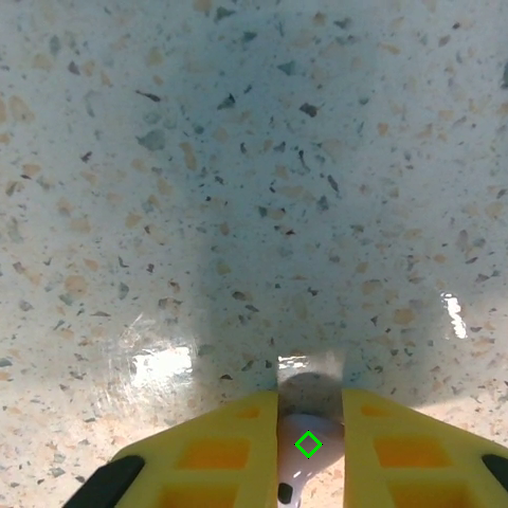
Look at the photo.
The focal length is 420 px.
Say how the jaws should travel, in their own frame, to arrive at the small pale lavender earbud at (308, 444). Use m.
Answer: 0.000 meters left, 0.003 meters down and 0.006 meters back
